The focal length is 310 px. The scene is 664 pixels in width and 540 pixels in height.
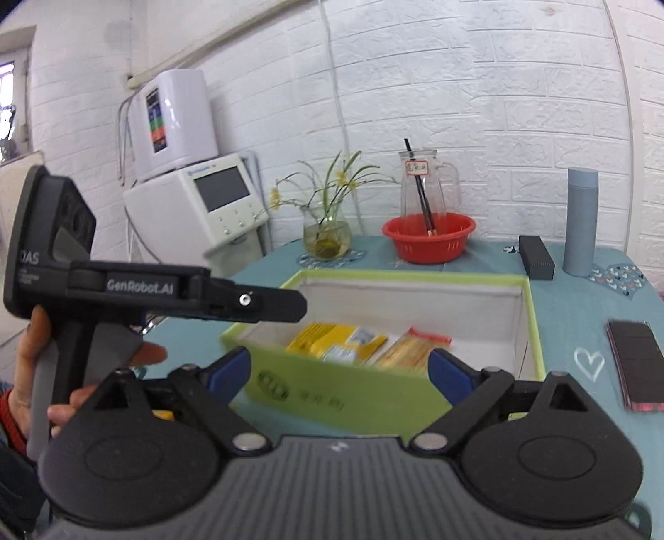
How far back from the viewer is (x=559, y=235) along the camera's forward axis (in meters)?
0.56

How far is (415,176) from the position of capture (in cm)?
56.5

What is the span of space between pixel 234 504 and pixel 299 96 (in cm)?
82.7

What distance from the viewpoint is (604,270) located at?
42.1cm

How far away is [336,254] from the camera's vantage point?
0.67 metres

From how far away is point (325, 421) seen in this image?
0.27 m

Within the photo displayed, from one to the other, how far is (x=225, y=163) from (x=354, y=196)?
1.223 ft

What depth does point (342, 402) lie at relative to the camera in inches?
9.62

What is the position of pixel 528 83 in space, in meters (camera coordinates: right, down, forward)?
(0.376, -0.389, 0.451)

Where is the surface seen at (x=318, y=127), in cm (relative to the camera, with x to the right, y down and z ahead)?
(-6.1, -37.2, 71.2)

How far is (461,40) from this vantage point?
18.53 inches

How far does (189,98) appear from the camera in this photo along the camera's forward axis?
0.66 m

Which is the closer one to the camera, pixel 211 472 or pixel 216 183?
pixel 211 472

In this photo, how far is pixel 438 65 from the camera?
0.52m

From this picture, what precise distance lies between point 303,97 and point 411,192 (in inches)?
15.04

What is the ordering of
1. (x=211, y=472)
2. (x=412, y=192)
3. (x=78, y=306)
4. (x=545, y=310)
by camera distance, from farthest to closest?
1. (x=412, y=192)
2. (x=545, y=310)
3. (x=78, y=306)
4. (x=211, y=472)

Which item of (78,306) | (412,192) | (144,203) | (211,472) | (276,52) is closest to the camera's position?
(211,472)

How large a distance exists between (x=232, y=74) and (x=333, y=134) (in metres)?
0.40

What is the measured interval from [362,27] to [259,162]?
1.558 feet

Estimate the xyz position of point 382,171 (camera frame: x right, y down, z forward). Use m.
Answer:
(0.094, -0.244, 0.691)

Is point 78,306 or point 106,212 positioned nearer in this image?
point 78,306

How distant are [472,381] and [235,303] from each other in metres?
0.11

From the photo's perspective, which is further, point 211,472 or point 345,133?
point 345,133
